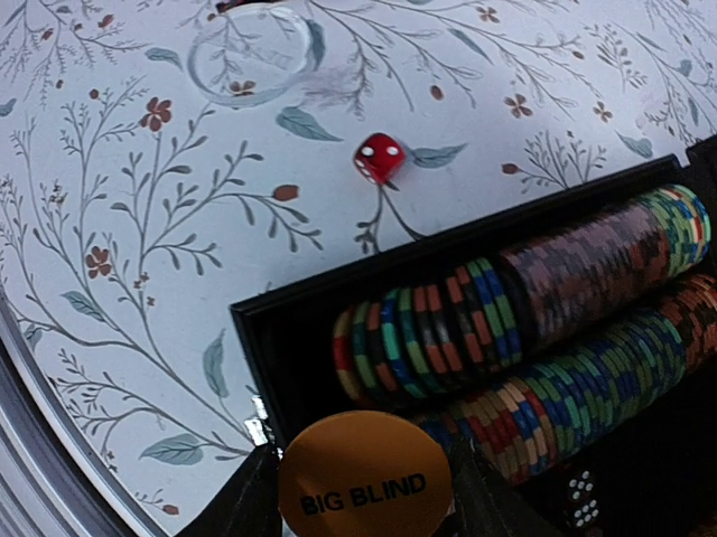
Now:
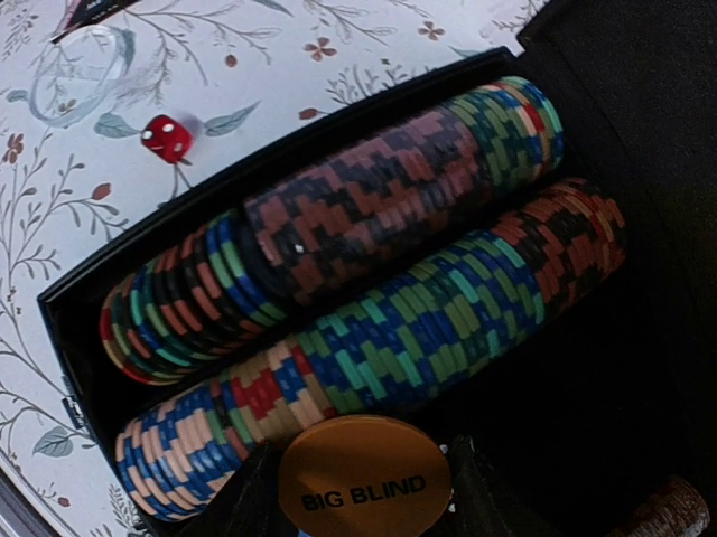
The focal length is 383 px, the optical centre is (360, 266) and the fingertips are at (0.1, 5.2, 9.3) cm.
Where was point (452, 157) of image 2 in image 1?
[654, 253]
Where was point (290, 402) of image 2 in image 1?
[526, 439]
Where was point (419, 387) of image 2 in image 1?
[608, 426]
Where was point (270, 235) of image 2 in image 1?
[539, 297]
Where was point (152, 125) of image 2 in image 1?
[372, 143]
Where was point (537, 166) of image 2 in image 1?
[689, 264]
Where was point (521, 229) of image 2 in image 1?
[679, 314]
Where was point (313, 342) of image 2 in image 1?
[544, 388]
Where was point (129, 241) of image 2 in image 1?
[372, 269]
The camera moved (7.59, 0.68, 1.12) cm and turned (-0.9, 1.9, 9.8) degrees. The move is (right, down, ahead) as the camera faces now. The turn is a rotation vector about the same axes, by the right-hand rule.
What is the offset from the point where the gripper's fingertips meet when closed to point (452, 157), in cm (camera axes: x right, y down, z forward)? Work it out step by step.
In image 1: (654, 253)
Lens distortion: too large to triangulate
Estimated depth ≈ 10.4 cm
Right of the camera ≈ 2.6 cm
Down from the camera ≈ -3.1 cm
From the fingertips = (right, down, depth) - fingertips = (2.6, -3.1, 10.4) - (0.1, 5.2, 9.3) = (2.5, -8.3, 1.1) cm
Between the fingers? no
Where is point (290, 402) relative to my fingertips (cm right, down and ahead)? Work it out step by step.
In image 1: (526, 439)
Lens distortion: too large to triangulate
Estimated depth ≈ 9.5 cm
Right of the camera ≈ -1.8 cm
Down from the camera ≈ 3.6 cm
From the fingertips = (right, down, depth) - fingertips = (-1.8, 3.6, 9.5) - (0.1, 5.2, 9.3) = (-1.9, -1.6, 0.2) cm
Between the fingers? maybe
